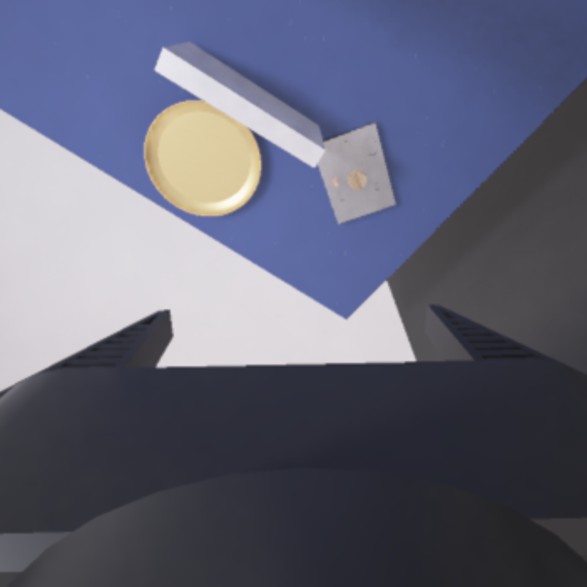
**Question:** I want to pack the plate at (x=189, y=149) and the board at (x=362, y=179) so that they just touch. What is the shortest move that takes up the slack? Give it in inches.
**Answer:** 2.7 inches

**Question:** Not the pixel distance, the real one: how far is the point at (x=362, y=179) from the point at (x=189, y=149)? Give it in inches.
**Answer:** 9.1 inches

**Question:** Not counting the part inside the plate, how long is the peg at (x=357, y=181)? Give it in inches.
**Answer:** 0.3 inches

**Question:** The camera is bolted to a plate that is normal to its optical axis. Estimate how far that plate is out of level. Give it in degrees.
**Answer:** 34 deg

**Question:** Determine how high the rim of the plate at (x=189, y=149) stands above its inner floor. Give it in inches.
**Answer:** 0.5 inches

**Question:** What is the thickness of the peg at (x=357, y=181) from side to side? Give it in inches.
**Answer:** 0.9 inches

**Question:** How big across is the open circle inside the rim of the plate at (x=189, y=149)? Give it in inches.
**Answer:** 5.8 inches

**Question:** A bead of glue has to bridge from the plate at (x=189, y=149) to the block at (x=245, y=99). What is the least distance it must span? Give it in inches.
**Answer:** 0.7 inches

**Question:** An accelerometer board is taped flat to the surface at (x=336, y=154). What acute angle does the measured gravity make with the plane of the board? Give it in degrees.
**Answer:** 90 deg

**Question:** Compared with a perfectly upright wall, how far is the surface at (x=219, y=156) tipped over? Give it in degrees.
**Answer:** 90 deg

